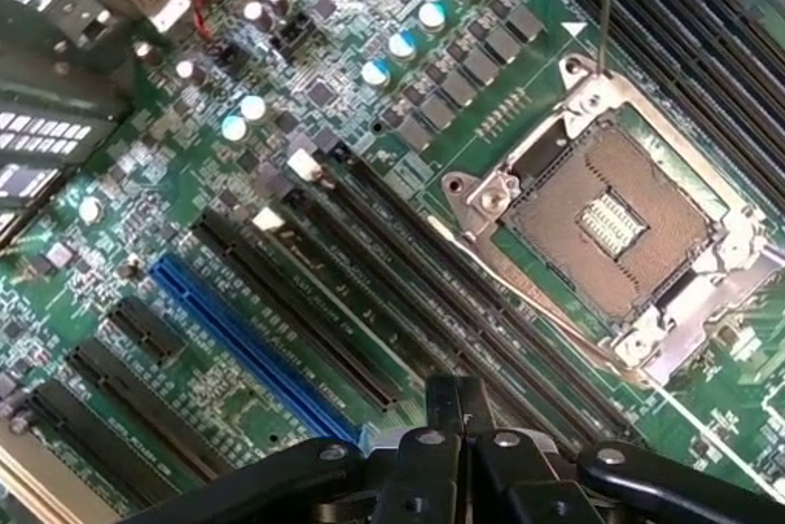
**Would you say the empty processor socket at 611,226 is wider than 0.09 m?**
No

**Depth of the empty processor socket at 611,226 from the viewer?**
208 mm

